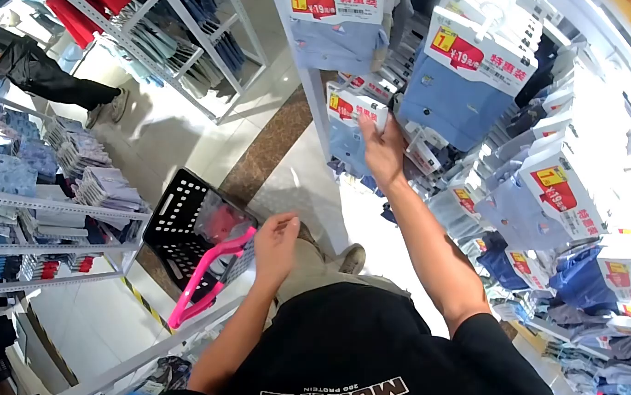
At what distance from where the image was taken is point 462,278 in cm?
36.2

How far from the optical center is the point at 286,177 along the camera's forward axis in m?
1.602

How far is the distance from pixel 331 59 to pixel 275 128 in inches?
52.96

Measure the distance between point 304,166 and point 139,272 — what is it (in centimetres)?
143.8

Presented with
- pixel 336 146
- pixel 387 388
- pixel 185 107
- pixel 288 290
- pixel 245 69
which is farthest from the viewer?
pixel 185 107

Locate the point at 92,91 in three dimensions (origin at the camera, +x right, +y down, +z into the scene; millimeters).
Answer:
(-2101, -1077, 1924)

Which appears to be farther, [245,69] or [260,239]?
[245,69]

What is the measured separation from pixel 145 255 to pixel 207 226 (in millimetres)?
740

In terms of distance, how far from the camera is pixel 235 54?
1447 mm

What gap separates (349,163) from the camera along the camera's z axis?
1.949 ft

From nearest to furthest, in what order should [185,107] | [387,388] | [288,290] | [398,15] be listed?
1. [387,388]
2. [398,15]
3. [288,290]
4. [185,107]

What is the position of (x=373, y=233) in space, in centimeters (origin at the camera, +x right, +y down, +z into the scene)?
(32.8, 19.8, 155.1)

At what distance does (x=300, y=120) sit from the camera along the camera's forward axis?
165.3 centimetres

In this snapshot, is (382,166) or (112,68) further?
(112,68)

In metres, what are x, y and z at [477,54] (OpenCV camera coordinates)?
(0.173, -0.155, 0.236)

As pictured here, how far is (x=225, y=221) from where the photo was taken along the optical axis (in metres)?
1.448

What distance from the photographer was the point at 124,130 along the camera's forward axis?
73.95 inches

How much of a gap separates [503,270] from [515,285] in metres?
0.054

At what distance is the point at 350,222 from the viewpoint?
1.554m

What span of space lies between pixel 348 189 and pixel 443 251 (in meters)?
1.169

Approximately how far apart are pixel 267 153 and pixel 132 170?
102.1cm

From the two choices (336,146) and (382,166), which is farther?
(336,146)

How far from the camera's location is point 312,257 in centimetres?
87.5
